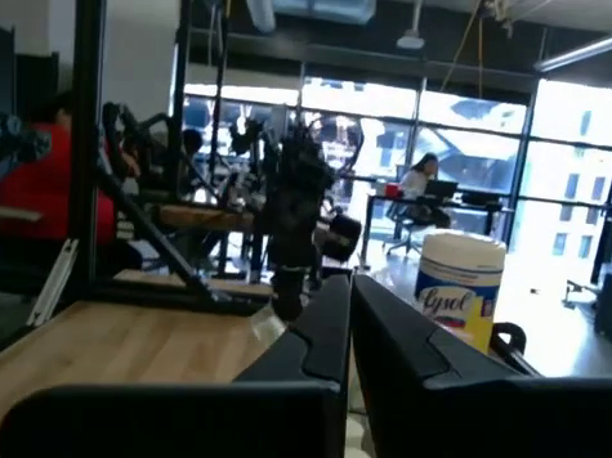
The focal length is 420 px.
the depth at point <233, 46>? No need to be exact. Point <233, 46> sits about 406 centimetres away.
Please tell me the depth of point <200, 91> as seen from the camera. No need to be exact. That's 389 centimetres.
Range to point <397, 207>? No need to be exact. Approximately 405 centimetres.
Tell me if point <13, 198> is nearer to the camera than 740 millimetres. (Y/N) N.
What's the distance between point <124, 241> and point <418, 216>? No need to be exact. The distance is about 295 centimetres.
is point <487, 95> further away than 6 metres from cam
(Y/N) N.
